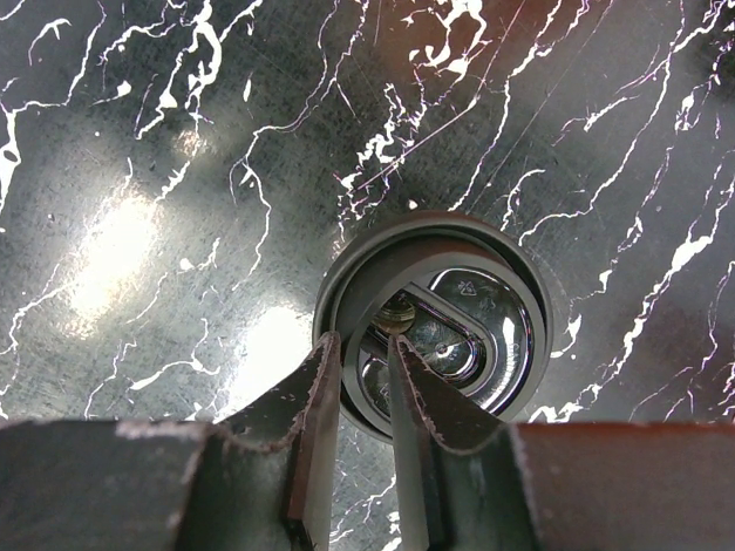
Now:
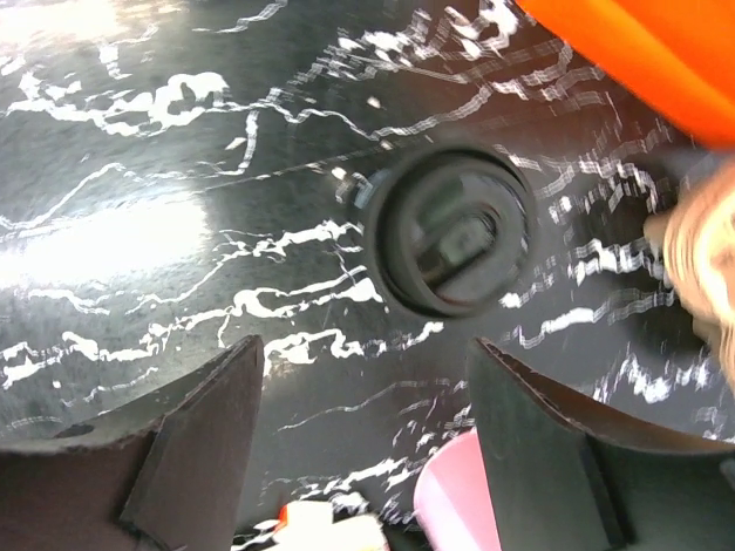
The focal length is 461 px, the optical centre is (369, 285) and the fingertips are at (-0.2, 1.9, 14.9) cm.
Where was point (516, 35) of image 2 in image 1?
[486, 6]
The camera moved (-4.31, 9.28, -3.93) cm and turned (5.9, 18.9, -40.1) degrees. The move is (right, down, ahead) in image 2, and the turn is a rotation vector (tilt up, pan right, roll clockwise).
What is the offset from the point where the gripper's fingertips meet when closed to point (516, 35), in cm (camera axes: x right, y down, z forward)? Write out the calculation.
Same point in image 1: (486, 6)
Lens distortion: small
Without the rotation = (486, 6) rotated by (-5.9, -18.9, 40.1) degrees = (459, 157)
Shift in y = 157 - 35 = 122 px
Pixels from centre = 157 - 285 = -128 px
Depth = (focal length * move down - pixels from centre * move ahead) / shift = (461 * 9.28 - (-128) * (-3.93)) / 122 = (4278.08 - 503.04) / 122 = 3775.04 / 122 = 30.9 cm
Right of the camera ~ 10.0 cm
Down from the camera ~ -16.9 cm
From the fingertips = (right, down, depth) - fingertips = (10.0, -16.9, 30.9) - (-0.2, 1.9, 14.9) = (10.2, -18.8, 16.0) cm
If I closed now, would that point be between the fingertips? no
